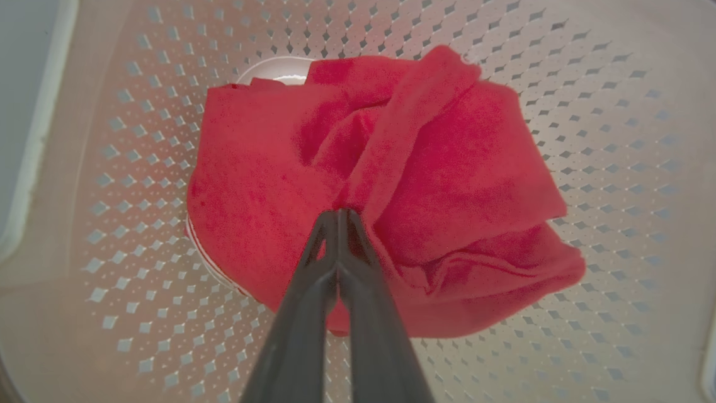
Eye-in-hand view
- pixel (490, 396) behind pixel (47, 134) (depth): 91 millimetres
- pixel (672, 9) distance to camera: 124 millimetres
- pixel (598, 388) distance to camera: 172 millimetres
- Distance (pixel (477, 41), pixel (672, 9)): 84 millimetres
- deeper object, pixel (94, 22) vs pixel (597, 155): Pixel (597, 155)
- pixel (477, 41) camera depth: 180 millimetres
